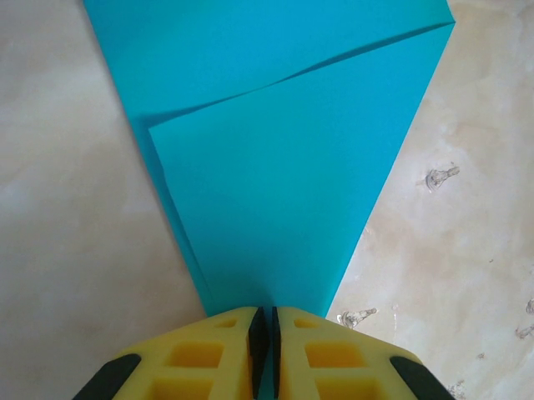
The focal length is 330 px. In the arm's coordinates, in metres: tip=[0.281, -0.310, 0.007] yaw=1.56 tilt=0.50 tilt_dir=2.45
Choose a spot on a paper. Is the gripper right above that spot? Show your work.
Paper: at (275, 192)
Going straight down, the gripper lands at: (264, 322)
Error right in the image ≈ 0.003 m
Error up in the image ≈ 0.037 m
Image right, in the arm's axes = (cos(yaw), sin(yaw)) = (cos(1.56), sin(1.56)) = (0.011, 1.000)
Image up, in the arm's axes = (-sin(yaw), cos(yaw)) = (-1.000, 0.011)
Move = error right * image right + error up * image up = 0.003 * (0.011, 1.000) + 0.037 * (-1.000, 0.011) = (-0.037, 0.003) m
Goal = tip + move = (0.281, -0.310) + (-0.037, 0.003) = (0.244, -0.307) m
Length of the move = sqrt((-0.037)^2 + 0.003^2) = 0.037 m
Lined up (within 0.02 m)? 0.037 >= 0.02, so no
